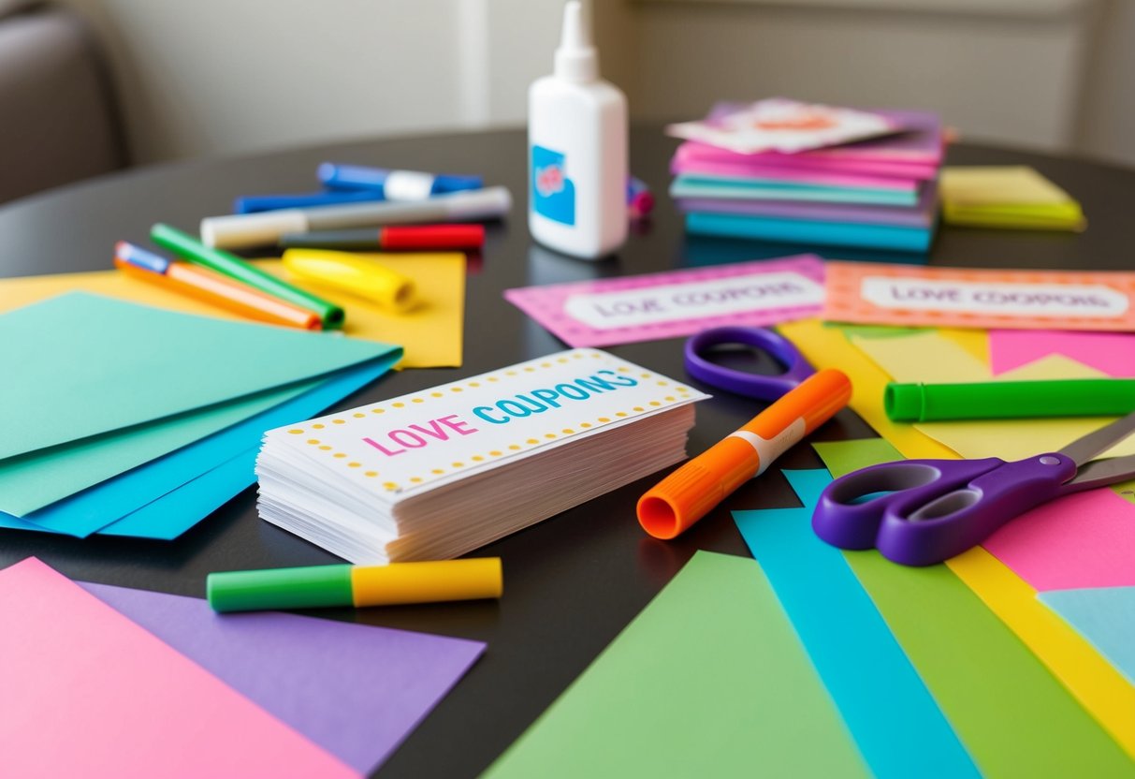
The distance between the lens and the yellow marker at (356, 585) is 20.5 inches.
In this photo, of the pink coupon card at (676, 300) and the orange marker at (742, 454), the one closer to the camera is the orange marker.
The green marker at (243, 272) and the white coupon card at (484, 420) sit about 8.2 inches from each other.
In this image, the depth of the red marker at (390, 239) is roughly 31.2 inches.
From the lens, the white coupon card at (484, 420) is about 22.6 inches away.
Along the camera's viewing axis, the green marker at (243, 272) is 29.1 inches out.
